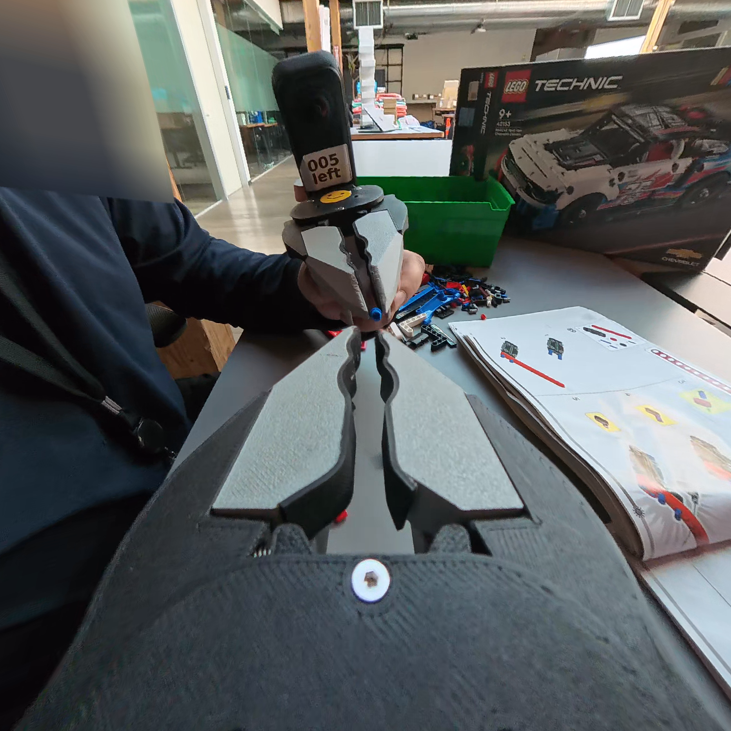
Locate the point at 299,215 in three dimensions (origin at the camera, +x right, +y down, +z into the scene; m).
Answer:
(-0.050, -0.114, 0.237)

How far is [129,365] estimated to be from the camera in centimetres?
26.8

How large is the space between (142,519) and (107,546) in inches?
9.26

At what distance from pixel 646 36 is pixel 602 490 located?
7.76 m

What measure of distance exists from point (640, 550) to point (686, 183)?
55.8 cm

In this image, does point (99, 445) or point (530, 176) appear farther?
point (530, 176)

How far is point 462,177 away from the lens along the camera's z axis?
61.6cm

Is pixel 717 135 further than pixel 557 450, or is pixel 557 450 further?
pixel 717 135

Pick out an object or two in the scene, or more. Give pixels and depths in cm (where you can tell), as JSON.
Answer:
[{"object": "green bin", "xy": [453, 219], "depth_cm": 48.0}, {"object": "glass wall", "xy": [188, 109]}, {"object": "car", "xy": [603, 150], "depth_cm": 49.3}, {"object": "open instruction booklet", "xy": [603, 394], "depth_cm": 27.6}]

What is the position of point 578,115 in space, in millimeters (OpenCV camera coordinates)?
(336, -395, 491)

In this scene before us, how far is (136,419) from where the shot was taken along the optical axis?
0.873 feet

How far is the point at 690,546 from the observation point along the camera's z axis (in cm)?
18.4

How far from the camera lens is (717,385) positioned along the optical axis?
278 mm

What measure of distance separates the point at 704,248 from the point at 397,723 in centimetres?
71.3

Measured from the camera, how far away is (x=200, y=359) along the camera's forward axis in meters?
1.05

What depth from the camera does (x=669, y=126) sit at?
17.26 inches

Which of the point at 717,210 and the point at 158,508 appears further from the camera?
the point at 717,210

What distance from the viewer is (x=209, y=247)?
1.326ft
